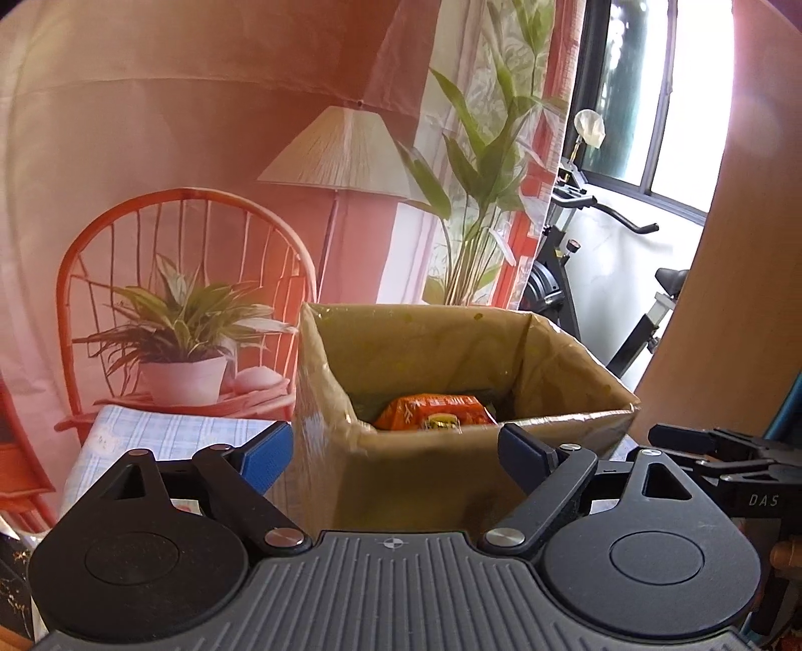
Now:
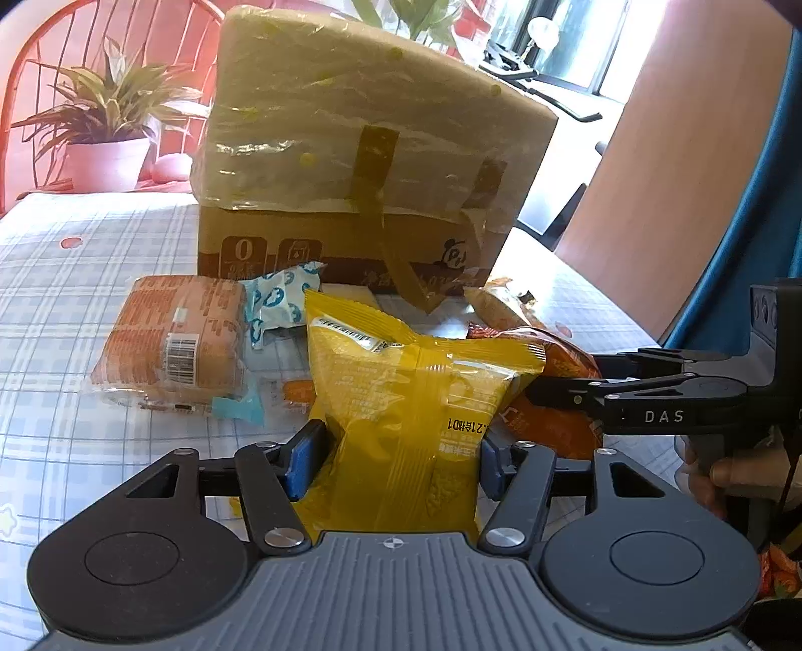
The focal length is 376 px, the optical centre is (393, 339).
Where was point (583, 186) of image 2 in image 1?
[647, 320]
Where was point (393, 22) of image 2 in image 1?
[462, 199]
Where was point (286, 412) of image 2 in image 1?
out of view
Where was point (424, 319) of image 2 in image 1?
hidden
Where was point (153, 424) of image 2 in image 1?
out of view
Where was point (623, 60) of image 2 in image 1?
[671, 152]
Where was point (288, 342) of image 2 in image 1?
hidden
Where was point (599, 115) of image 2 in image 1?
[656, 226]
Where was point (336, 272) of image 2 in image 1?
hidden
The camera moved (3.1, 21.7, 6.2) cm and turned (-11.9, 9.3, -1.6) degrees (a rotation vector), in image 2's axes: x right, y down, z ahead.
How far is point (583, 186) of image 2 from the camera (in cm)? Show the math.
Match in image 1: (647, 320)
Lens distortion: too large to triangulate
Estimated depth ≈ 97.2 cm
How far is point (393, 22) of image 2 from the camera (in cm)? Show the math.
Match in image 1: (462, 199)
Lens distortion: too large to triangulate
Estimated depth ≈ 50.7 cm
